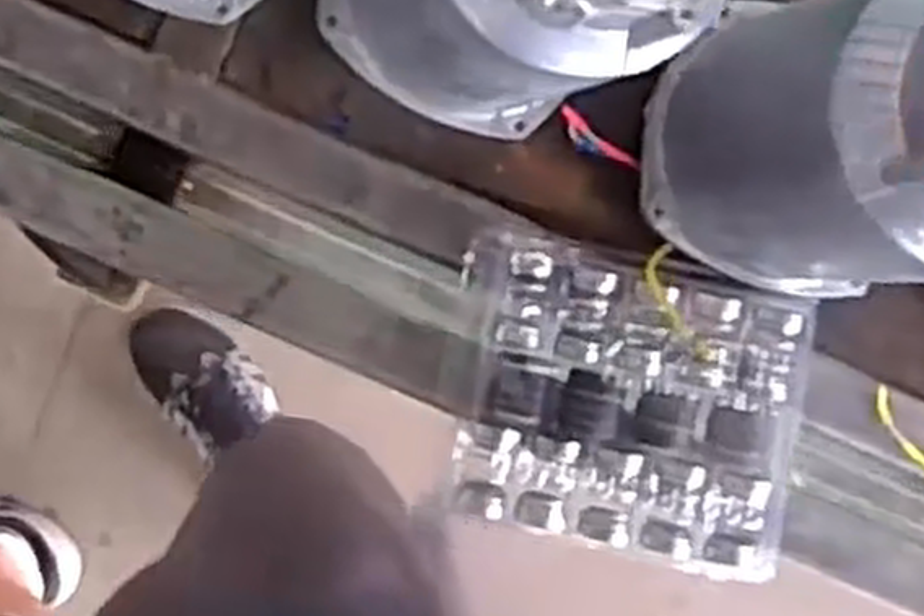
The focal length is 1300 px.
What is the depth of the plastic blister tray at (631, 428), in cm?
60.9
